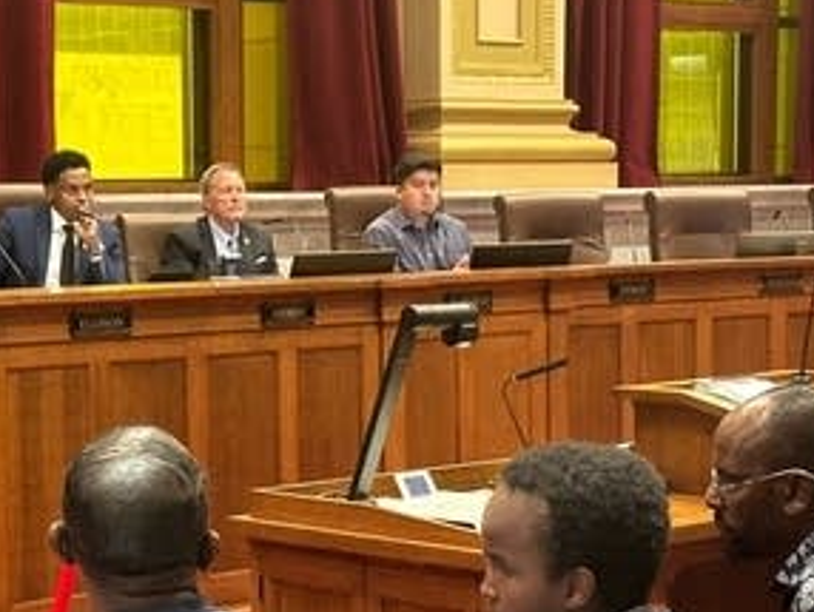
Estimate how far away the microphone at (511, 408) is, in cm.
622.7
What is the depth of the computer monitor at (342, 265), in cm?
639.5
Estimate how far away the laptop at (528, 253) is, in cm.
680.1
